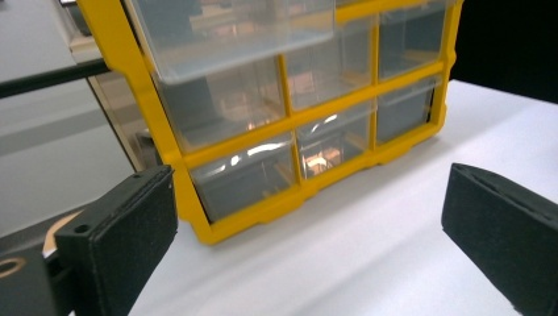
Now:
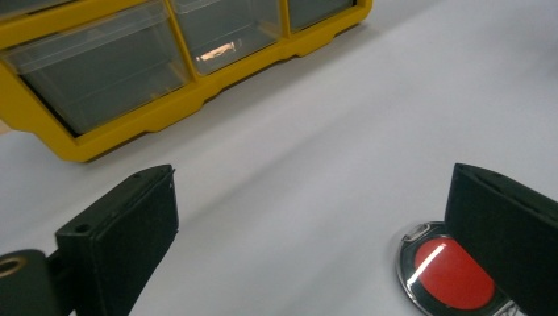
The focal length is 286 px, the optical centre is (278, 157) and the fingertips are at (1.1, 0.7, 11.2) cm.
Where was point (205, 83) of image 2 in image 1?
[307, 186]
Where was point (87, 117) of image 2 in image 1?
[220, 209]
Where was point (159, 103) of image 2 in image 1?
[272, 201]
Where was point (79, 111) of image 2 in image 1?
[217, 204]
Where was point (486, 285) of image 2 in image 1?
out of view
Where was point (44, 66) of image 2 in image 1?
[210, 178]
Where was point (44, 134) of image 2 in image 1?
[194, 223]
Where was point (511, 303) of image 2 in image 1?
out of view
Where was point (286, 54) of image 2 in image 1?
[371, 163]
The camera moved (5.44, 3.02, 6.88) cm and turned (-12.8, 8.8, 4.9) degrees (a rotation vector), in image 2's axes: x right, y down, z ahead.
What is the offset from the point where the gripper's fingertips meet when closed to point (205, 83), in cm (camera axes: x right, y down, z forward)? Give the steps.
Match in image 1: (307, 186)
Lens distortion: small
With the camera's turn undone = (307, 186) rotated by (12.8, -8.8, -4.9) degrees = (262, 121)
Disparity in x = 262 - 205 = 57 px
Pixels from centre = 262 - 278 = -16 px
Depth = (focal length × move right - pixels from centre × move ahead) / disparity = (286 × 5.44 - (-16) × 6.88) / 57 = (1555.84 - (-110.08)) / 57 = 1665.92 / 57 = 29.2 cm
Right of the camera = (x - centre x) × depth / focal length = (205 - 278) × 29.2 / 286 = -7.5 cm
Down from the camera = (y - centre y) × depth / focal length = (83 - 157) × 29.2 / 286 = -7.6 cm
From the fingertips = (right, down, depth) - fingertips = (-7.5, -7.6, 29.2) - (1.1, 0.7, 11.2) = (-8.6, -8.3, 18.0) cm
Would the fingertips close on that exact spot? no
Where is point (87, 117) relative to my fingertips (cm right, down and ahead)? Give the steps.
Match in image 1: (220, 209)
Lens distortion: small
With the camera's turn undone = (220, 209) rotated by (12.8, -8.8, -4.9) degrees = (176, 152)
Disparity in x = 176 - 87 = 89 px
Pixels from centre = 176 - 278 = -102 px
Depth = (focal length × move right - pixels from centre × move ahead) / disparity = (286 × 5.44 - (-102) × 6.88) / 89 = (1555.84 - (-701.76)) / 89 = 2257.6 / 89 = 25.4 cm
Right of the camera = (x - centre x) × depth / focal length = (87 - 278) × 25.4 / 286 = -17.0 cm
Down from the camera = (y - centre y) × depth / focal length = (117 - 157) × 25.4 / 286 = -3.6 cm
From the fingertips = (right, down, depth) - fingertips = (-17.0, -3.6, 25.4) - (1.1, 0.7, 11.2) = (-18.1, -4.3, 14.2) cm
Would the fingertips close on that exact spot? no
